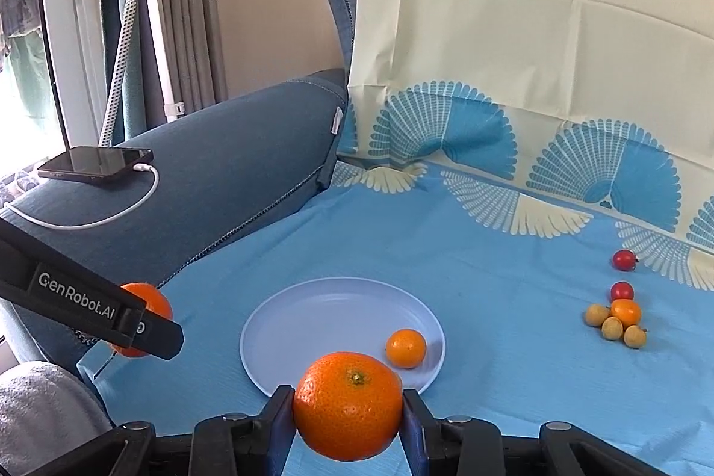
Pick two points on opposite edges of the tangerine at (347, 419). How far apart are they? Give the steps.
Actual size ≈ 3.2 cm
Edge pixels: (347, 352), (347, 461)
Apparent size = 461 - 352 = 109 px
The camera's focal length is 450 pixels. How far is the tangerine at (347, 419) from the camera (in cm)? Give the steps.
Depth = focal length × actual size / apparent size = 450 × 3.2 / 109 = 13.2 cm
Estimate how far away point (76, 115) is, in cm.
97.9
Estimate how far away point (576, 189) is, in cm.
64.7
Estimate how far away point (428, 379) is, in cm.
38.9
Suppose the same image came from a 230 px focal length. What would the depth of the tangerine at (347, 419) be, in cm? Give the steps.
Depth = focal length × actual size / apparent size = 230 × 3.2 / 109 = 6.8 cm
